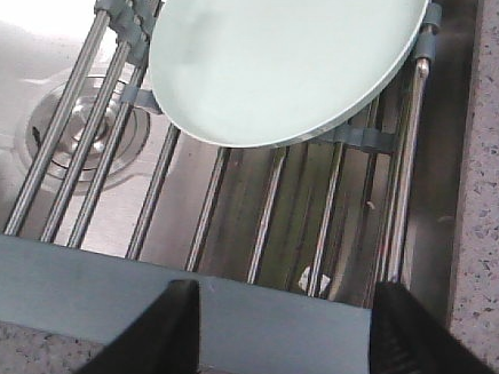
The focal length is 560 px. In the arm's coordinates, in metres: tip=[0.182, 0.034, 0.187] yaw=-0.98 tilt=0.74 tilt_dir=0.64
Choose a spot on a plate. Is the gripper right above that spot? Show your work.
Plate: at (291, 22)
Going straight down, the gripper lands at: (294, 352)
Error right in the picture ~ -0.005 m
Error up in the picture ~ 0.212 m
Picture right, in the arm's axes = (cos(yaw), sin(yaw)) = (cos(-0.98), sin(-0.98)) = (0.557, -0.830)
Picture up, in the arm's axes = (-sin(yaw), cos(yaw)) = (0.830, 0.557)
Move = error right * picture right + error up * picture up = -0.005 * (0.557, -0.830) + 0.212 * (0.830, 0.557) = (0.173, 0.122) m
New position = tip + move = (0.182, 0.034) + (0.173, 0.122) = (0.355, 0.156) m
Length of the move = sqrt(0.173**2 + 0.122**2) = 0.212 m
Lined up (within 0.02 m)? 0.212 >= 0.02, so no
